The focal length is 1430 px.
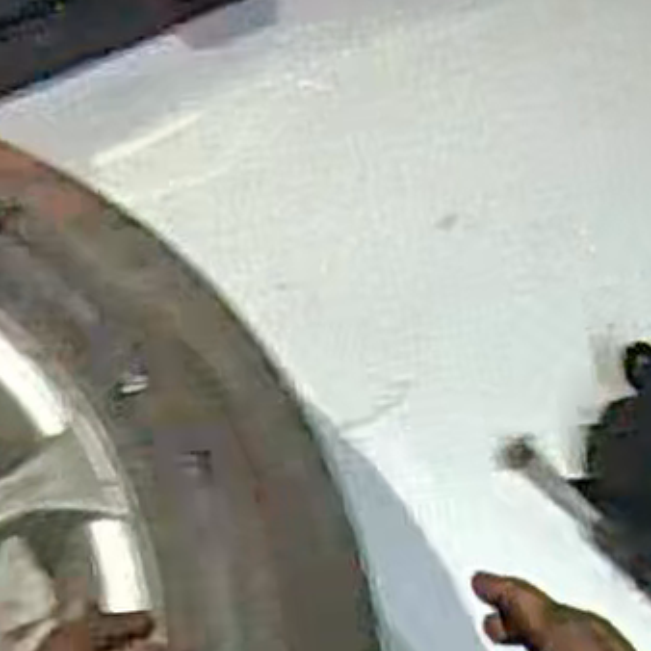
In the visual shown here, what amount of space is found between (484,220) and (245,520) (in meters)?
0.359

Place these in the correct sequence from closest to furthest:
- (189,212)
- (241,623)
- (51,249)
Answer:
1. (241,623)
2. (51,249)
3. (189,212)

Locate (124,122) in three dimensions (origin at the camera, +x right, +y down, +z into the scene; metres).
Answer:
(-0.127, -0.128, 0.893)

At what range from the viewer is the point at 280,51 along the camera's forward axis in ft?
3.048

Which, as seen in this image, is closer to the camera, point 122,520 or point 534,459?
point 122,520

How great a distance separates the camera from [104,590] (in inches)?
21.91

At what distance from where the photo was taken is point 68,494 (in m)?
0.561

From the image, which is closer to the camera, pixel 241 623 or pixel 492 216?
pixel 241 623

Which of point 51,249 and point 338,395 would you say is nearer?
point 51,249

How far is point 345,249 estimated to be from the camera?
0.872 meters

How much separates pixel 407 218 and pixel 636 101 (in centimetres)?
16.9

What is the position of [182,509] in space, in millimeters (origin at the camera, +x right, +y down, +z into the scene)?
(-58, 74, 577)

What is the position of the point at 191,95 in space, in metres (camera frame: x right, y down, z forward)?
(-0.086, -0.148, 0.912)

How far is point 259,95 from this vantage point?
91.6cm

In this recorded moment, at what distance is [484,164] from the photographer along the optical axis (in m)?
0.895

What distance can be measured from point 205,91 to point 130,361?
0.356 metres

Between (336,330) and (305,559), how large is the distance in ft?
0.915

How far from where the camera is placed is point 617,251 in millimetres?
862

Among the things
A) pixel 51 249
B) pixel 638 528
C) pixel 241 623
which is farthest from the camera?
pixel 638 528

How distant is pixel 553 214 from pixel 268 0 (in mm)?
241

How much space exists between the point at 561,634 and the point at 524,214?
42.8 cm

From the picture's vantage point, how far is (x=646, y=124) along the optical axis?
0.903m

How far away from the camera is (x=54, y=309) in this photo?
60.3 cm
